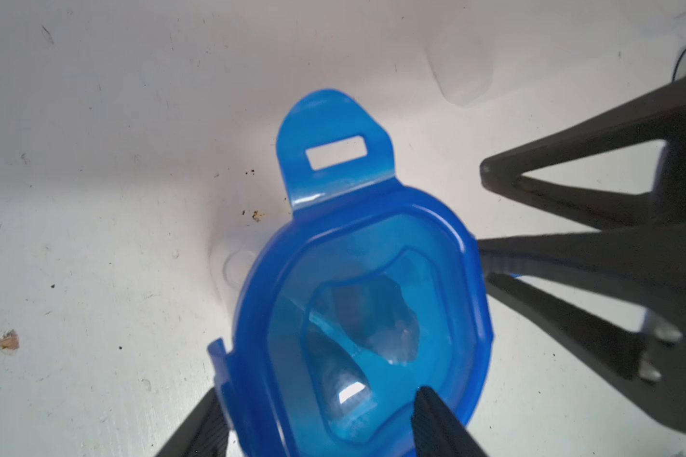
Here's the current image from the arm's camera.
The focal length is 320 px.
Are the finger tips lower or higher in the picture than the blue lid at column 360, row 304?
lower
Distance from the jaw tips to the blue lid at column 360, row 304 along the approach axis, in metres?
~0.013 metres
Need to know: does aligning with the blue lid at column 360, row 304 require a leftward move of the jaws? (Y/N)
N
